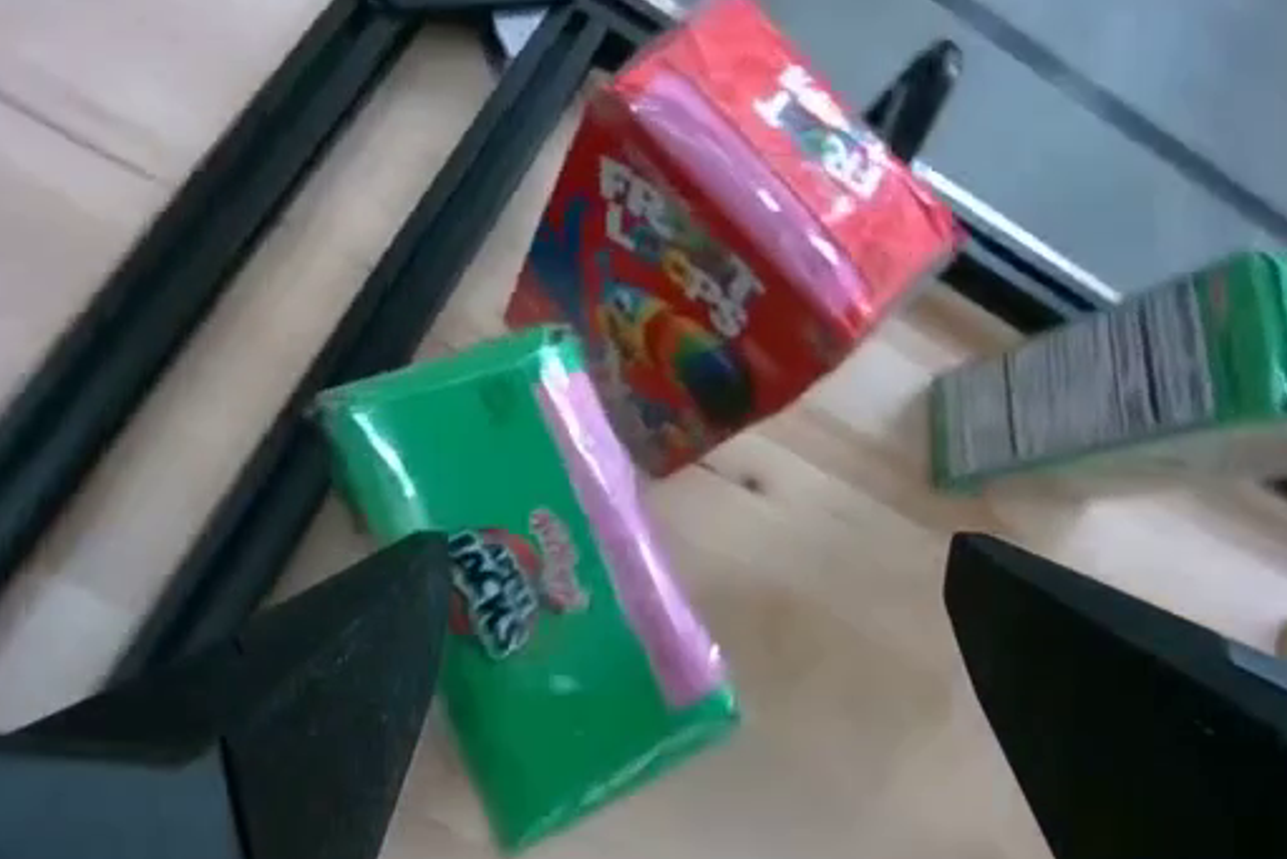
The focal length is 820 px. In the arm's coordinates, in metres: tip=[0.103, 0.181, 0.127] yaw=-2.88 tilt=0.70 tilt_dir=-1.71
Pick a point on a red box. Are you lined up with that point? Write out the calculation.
Red box: pixel (719, 233)
Where the gripper would land, going straight down: (659, 587)
Offset right in the picture ≈ 0.015 m
Offset up in the picture ≈ 0.069 m
Picture right, in the arm's axes = (cos(yaw), sin(yaw)) = (cos(-2.88), sin(-2.88)) = (-0.966, -0.259)
Picture up, in the arm's axes = (-sin(yaw), cos(yaw)) = (0.259, -0.966)
Move = offset right * picture right + offset up * picture up = 0.015 * (-0.966, -0.259) + 0.069 * (0.259, -0.966) = (0.003, -0.071) m
Goal = tip + move = (0.103, 0.181) + (0.003, -0.071) = (0.106, 0.110) m
Distance to move = sqrt(0.003^2 + (-0.071)^2) = 0.071 m
Lined up (within 0.02 m)? 0.071 >= 0.02, so no
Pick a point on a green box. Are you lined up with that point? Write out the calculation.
Green box: pixel (542, 575)
Where the gripper would land, going straight down: (659, 587)
Offset right in the picture ≈ -0.018 m
Offset up in the picture ≈ 0.001 m
Picture right, in the arm's axes = (cos(yaw), sin(yaw)) = (cos(-2.88), sin(-2.88)) = (-0.966, -0.259)
Picture up, in the arm's axes = (-sin(yaw), cos(yaw)) = (0.259, -0.966)
Move = offset right * picture right + offset up * picture up = -0.018 * (-0.966, -0.259) + 0.001 * (0.259, -0.966) = (0.018, 0.004) m
Goal = tip + move = (0.103, 0.181) + (0.018, 0.004) = (0.121, 0.185) m
Distance to move = sqrt(0.018^2 + 0.004^2) = 0.018 m
Lined up (within 0.02 m)? 0.018 < 0.02, so yes
